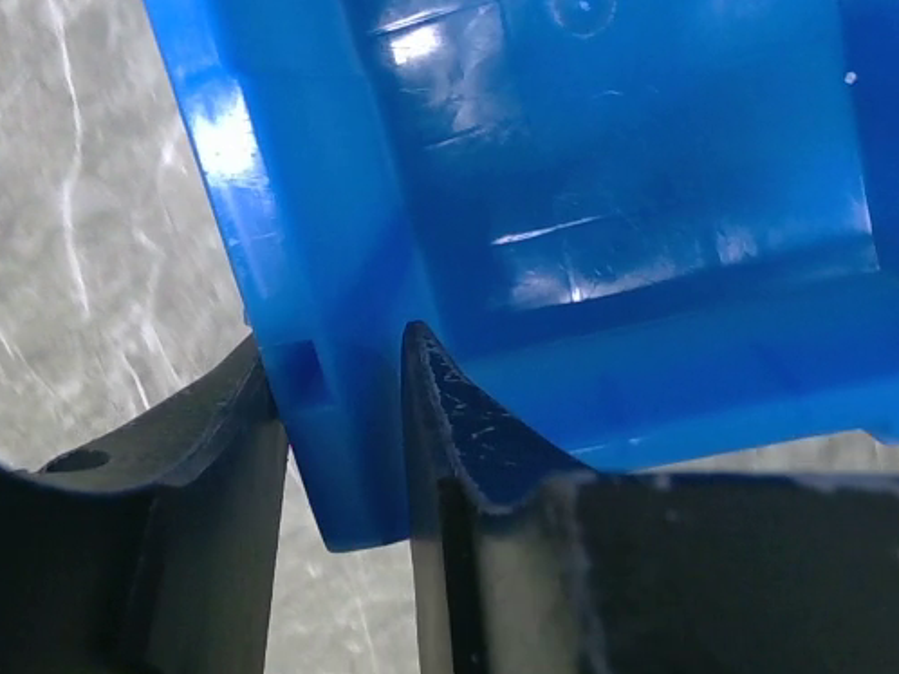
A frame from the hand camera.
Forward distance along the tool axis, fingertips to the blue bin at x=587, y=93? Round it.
Approx. 8 cm.

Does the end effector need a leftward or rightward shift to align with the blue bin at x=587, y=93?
Right, that's it.

